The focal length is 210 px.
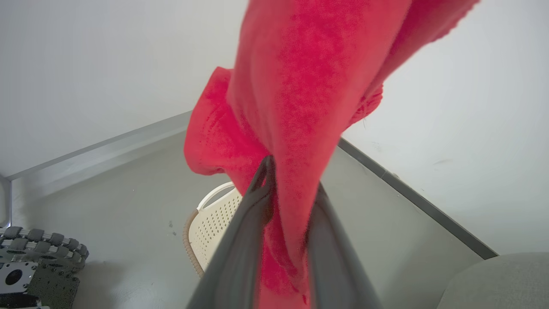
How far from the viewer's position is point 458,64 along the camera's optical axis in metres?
0.445

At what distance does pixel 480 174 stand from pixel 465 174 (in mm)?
28

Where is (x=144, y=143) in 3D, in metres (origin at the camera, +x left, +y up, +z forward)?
(0.447, 0.090, 0.722)

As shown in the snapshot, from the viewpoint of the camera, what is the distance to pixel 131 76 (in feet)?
1.973

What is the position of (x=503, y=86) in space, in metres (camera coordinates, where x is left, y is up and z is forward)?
(-0.459, 0.168, 0.402)

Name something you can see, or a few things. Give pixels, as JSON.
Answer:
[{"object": "hanging red fabric", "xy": [300, 86]}, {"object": "basket", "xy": [215, 218]}]

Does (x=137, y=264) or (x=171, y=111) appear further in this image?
(x=171, y=111)

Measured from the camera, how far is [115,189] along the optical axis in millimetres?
585

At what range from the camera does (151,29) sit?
0.567m

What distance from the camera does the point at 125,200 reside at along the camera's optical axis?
22.44 inches

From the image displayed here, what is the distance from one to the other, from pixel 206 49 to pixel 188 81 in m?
0.121

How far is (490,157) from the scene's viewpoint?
461 mm

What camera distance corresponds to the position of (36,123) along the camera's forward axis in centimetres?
51.2

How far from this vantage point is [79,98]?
52.8 cm

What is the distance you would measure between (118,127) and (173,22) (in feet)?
1.155

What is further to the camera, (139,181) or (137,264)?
(139,181)

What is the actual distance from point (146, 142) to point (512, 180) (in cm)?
101.6

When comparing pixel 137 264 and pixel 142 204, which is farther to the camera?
pixel 142 204
